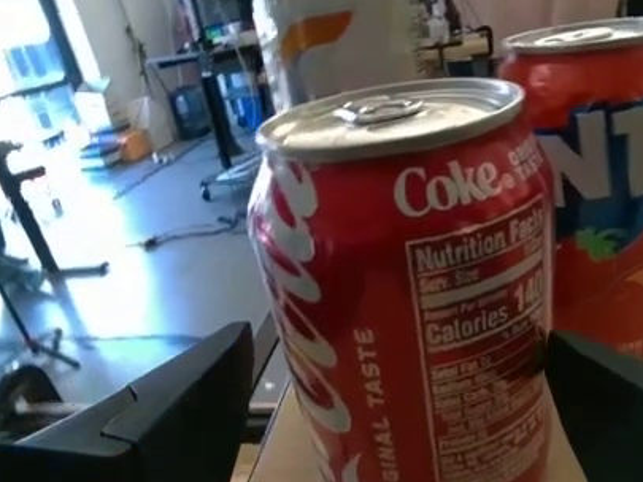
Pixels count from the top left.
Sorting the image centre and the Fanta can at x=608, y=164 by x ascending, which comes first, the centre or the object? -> the centre
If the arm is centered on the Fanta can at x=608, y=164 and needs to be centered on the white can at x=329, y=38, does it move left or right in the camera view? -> left
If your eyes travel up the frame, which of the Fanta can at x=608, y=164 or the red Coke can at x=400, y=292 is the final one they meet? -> the Fanta can
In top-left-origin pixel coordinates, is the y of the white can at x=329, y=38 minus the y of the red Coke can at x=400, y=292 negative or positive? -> negative
